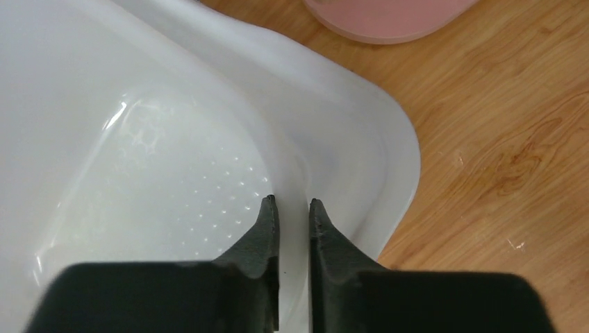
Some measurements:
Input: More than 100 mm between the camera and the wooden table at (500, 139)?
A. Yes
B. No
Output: A.
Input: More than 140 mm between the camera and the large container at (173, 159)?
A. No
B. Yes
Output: B.
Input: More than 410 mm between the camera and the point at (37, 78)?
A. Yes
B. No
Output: B.
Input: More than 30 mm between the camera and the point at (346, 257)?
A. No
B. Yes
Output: B.
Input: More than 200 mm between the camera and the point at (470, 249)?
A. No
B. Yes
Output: B.
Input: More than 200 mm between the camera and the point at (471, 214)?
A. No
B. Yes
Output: B.
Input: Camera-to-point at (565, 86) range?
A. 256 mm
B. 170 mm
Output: A.
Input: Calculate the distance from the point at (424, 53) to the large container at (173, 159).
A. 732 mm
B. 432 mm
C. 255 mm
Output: C.
